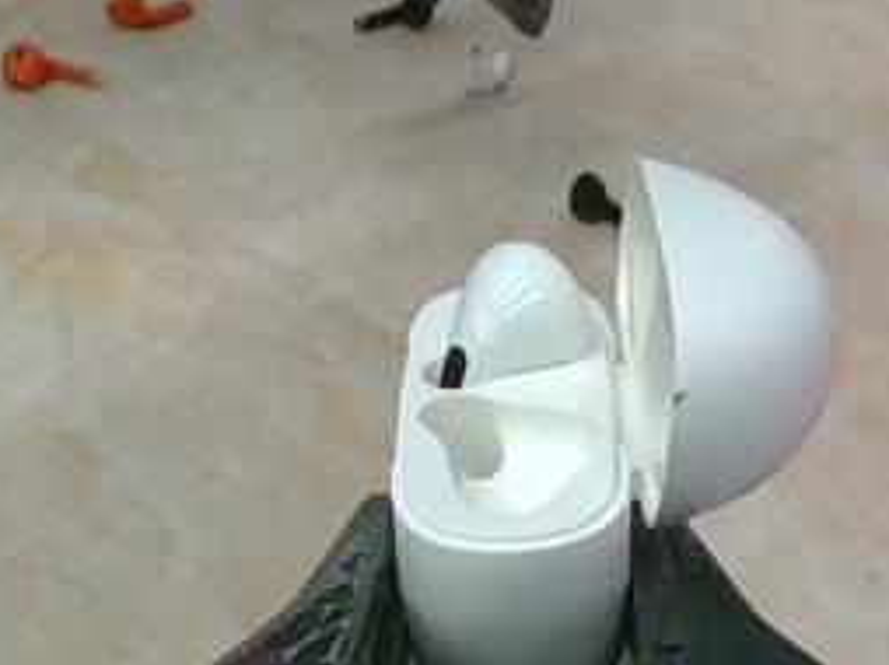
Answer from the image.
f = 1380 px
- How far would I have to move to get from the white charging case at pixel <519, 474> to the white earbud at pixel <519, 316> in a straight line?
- Best guess: 1.9 centimetres.
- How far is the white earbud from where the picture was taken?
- About 13.0 centimetres.
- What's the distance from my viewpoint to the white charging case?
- 11.8 centimetres from the camera.
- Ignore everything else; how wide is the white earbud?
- Something like 1.3 centimetres.
